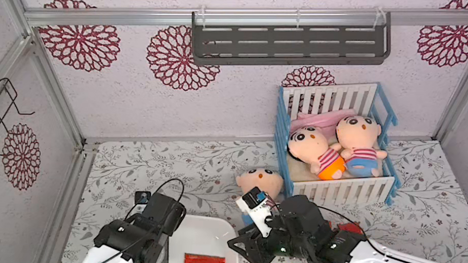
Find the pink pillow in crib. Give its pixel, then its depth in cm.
(326, 121), 113.6 cm
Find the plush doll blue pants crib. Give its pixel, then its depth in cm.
(360, 134), 102.7 cm
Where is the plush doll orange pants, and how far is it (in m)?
(307, 144), 1.045 m
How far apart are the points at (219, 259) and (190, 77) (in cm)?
53.2
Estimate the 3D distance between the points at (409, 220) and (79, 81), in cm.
102.1
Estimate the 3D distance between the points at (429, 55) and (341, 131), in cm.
34.0
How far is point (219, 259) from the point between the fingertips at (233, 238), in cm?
15.4
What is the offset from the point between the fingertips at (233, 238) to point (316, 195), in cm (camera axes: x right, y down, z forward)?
21.9, -8.1, 21.6
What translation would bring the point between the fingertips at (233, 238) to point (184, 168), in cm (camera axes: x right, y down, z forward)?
-15.9, -15.8, 35.1
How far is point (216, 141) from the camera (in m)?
1.244
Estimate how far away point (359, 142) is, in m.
1.034
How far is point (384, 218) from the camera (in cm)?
105.5
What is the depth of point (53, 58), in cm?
105.4
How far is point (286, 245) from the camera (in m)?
0.717
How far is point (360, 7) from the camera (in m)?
0.960
